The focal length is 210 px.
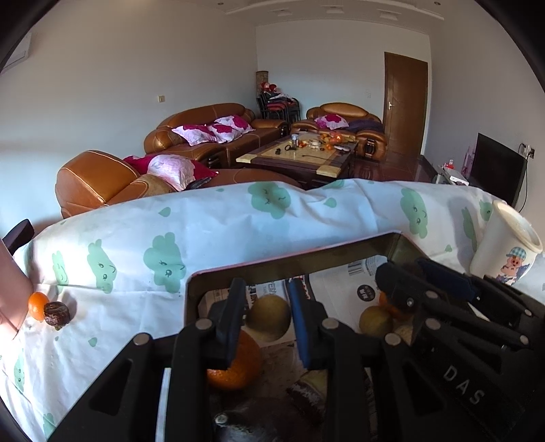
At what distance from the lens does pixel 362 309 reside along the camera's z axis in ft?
0.532

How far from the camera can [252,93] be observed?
11.814 feet

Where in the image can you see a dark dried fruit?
(57,314)

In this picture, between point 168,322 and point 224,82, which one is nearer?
point 168,322

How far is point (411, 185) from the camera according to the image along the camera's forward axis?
221mm

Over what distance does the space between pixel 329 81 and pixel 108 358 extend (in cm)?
453.4

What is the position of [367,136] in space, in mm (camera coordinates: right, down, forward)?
(1519, -1450, 2640)

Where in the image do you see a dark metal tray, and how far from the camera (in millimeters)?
(293, 260), 166 millimeters

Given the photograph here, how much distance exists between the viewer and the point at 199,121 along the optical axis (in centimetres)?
237.2

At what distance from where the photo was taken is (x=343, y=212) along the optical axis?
0.201 m

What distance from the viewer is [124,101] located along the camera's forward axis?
63.04 inches

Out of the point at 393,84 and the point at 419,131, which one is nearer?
the point at 393,84

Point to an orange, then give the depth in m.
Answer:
(243, 368), 0.099 m

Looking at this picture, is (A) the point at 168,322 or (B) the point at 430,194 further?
(B) the point at 430,194

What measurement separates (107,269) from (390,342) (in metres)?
0.267

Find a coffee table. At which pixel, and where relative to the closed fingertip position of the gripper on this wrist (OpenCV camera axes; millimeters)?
[299,156], offset (261, -633, 1413)

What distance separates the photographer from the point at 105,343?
0.432 ft

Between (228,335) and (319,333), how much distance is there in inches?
1.45

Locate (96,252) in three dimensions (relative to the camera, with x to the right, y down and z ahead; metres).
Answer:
(-0.196, 0.023, 0.181)

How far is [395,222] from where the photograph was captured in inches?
7.79

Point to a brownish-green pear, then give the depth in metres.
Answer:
[269, 317], 0.101 metres

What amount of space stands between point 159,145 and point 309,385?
2470 millimetres
